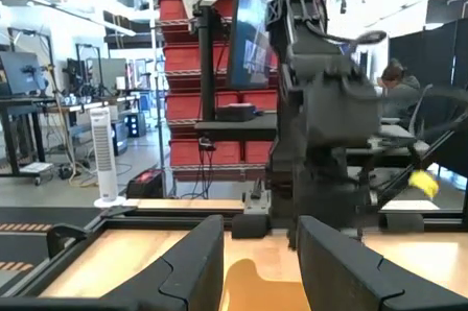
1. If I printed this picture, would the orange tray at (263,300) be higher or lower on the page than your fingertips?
Lower.
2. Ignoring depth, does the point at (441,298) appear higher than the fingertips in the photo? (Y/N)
N.
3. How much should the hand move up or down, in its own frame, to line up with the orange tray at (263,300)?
23.3 centimetres down.
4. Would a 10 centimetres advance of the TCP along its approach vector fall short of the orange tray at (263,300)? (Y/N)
Y.
